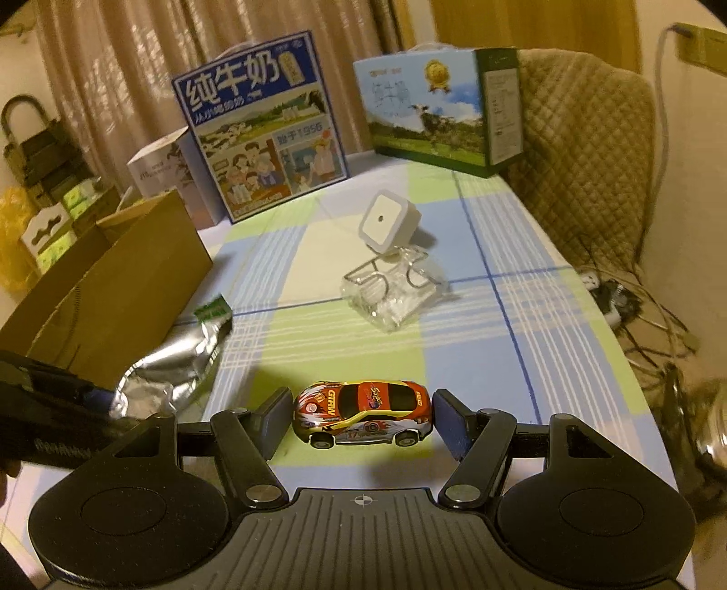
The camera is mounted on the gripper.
range to the white light near [386, 220] - 0.354 m
the cardboard box near [118, 291] distance to camera - 0.288 m
the spot at pixel [539, 81] observed depth - 0.477 m
depth of the desk near [500, 318] - 0.275 m
nearer to lens (the foil bag near [173, 368] / the plastic packet near [393, 291]) - the foil bag
measured depth of the spot at pixel [230, 186] - 0.498 m
the spot at pixel [451, 136] distance from lens - 0.462 m
measured depth of the spot at pixel [219, 437] - 0.078 m
